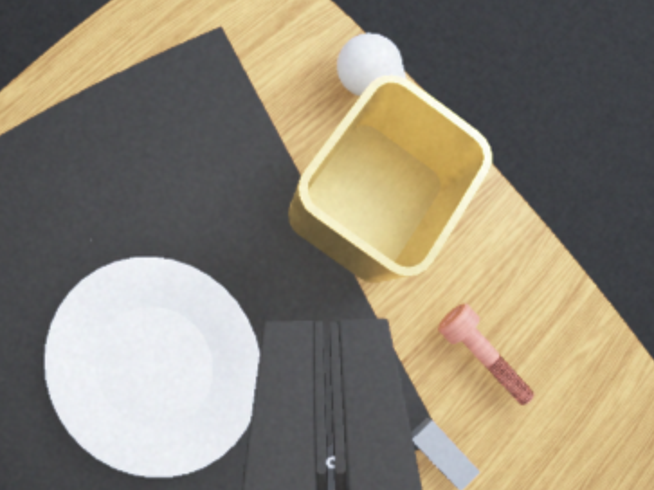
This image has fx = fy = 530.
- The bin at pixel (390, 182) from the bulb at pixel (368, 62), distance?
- 0.096 m
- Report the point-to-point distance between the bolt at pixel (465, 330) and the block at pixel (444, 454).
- 0.100 m
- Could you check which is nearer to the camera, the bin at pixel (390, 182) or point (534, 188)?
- the bin at pixel (390, 182)
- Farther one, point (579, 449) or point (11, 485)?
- point (579, 449)
